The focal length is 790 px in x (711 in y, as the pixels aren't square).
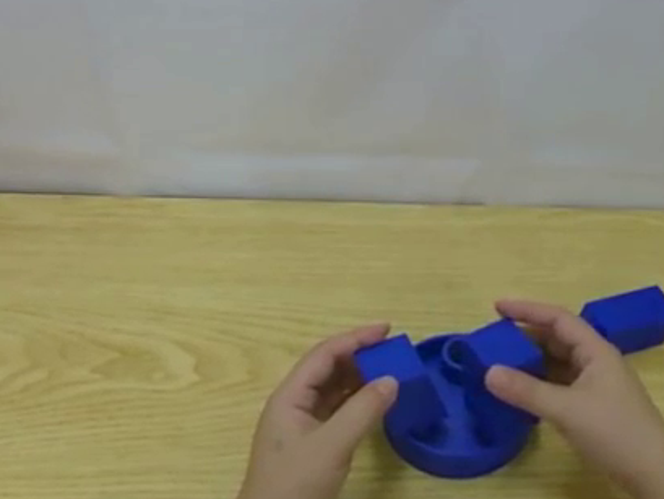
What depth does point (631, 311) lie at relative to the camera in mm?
572

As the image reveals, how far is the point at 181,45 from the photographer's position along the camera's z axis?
62.4 centimetres

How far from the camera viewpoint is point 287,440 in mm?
457

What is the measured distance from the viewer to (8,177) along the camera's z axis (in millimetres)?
747

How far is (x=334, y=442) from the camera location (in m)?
0.45

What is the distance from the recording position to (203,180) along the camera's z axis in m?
0.72

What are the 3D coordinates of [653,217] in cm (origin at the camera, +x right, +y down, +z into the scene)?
(29.3, -2.8, 69.2)

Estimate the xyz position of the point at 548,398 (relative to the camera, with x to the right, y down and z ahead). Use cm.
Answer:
(12.3, 9.3, 45.4)

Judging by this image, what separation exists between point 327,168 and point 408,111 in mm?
94

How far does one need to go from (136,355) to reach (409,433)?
0.21m

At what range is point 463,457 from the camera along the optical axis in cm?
52.0

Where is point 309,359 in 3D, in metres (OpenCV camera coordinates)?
(-0.010, 0.067, 0.485)

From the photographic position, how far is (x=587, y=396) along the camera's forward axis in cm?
45.2

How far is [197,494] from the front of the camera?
52.9cm
